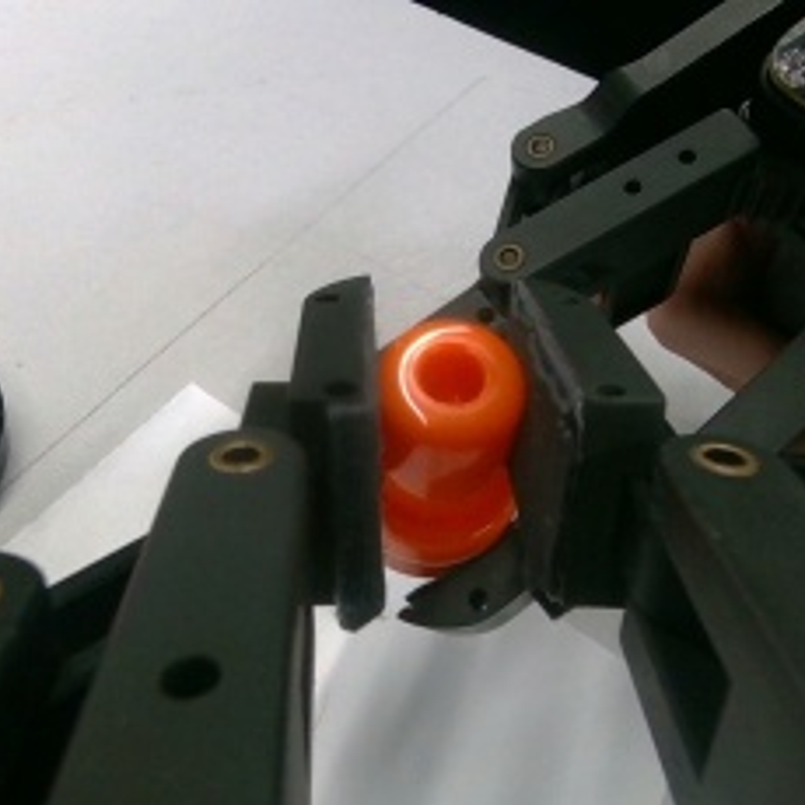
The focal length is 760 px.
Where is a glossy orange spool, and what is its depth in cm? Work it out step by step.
Position in the image: (453, 383)
Edge pixels: (453, 323), (453, 565)
Size in pixels = 565 − 323 = 242 px
Physical size ≈ 3.2 cm
Distance = focal length × physical size ÷ size in pixels = 760 × 3.2 ÷ 242 = 10.0 cm
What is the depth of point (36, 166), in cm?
25.6
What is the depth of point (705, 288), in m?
0.16
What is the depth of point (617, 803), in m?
0.16
